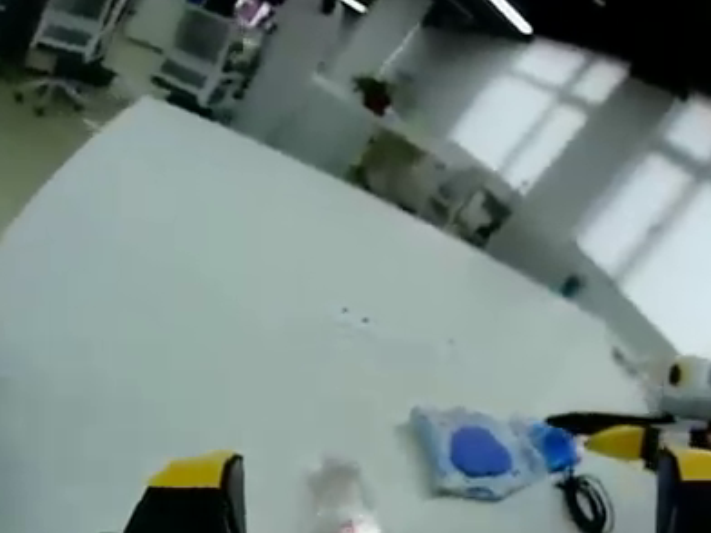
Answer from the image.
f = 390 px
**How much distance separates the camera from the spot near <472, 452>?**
roughly 42 centimetres

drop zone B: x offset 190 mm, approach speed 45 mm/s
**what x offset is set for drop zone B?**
190 mm

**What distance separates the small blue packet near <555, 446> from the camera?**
roughly 51 centimetres

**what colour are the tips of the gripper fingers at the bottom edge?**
The tips are yellow.

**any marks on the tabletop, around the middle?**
There are a few small dark specks on it.

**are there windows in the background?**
yes, on the right

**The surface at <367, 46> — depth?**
roughly 507 centimetres

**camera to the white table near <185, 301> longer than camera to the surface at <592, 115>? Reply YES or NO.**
NO

